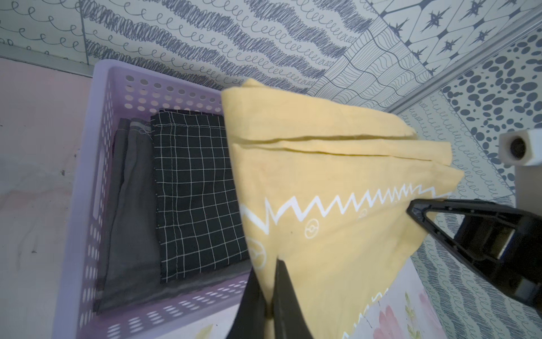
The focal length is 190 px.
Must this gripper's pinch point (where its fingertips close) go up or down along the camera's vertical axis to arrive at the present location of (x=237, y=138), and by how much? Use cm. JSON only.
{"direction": "up", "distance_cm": 6.1}

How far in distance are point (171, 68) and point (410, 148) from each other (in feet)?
1.16

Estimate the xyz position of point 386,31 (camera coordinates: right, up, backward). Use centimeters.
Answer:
(23.1, 24.4, -36.9)

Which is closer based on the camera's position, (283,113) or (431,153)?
(283,113)

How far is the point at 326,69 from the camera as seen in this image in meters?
0.41

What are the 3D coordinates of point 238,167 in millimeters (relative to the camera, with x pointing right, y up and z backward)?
(-11, -1, -73)

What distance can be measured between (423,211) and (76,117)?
1.394ft

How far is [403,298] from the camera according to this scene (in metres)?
0.46

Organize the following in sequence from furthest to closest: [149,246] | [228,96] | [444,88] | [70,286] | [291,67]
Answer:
[444,88] → [291,67] → [149,246] → [70,286] → [228,96]

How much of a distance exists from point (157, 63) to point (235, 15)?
0.14m

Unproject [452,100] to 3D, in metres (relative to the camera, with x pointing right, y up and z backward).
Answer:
(0.525, 0.171, -0.539)

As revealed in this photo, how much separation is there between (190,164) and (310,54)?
0.30 meters

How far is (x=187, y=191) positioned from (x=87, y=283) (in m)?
0.12

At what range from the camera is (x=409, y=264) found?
1.766ft

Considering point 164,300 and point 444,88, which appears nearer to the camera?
point 164,300

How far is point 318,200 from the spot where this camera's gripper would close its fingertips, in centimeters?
4.3

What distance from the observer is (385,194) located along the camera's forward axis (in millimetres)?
149

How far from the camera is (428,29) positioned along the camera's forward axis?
393 mm

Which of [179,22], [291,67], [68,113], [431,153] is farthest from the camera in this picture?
[291,67]

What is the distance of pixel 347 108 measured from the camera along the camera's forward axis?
125mm

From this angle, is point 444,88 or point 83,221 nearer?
point 83,221

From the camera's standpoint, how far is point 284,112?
94mm

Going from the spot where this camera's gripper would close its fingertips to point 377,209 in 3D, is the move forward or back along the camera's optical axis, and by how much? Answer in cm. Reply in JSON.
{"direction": "forward", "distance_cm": 5.1}

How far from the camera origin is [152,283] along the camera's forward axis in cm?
19.3

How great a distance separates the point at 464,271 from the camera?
521 mm

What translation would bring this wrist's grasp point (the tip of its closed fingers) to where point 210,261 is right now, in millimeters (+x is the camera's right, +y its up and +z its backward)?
(-67, -54, -125)

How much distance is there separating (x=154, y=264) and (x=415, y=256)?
29.15 inches
